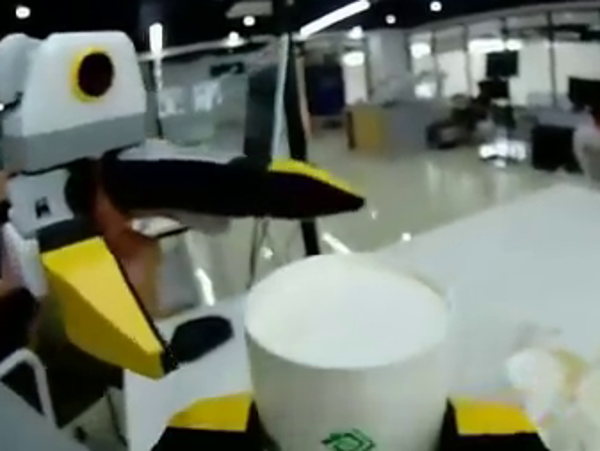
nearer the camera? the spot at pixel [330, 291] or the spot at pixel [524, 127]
The spot at pixel [330, 291]
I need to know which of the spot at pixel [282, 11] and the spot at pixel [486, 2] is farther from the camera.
The spot at pixel [486, 2]
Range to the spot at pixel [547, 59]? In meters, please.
4.09 meters
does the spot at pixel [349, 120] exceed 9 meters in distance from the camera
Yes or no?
No
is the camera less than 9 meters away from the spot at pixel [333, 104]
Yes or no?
Yes
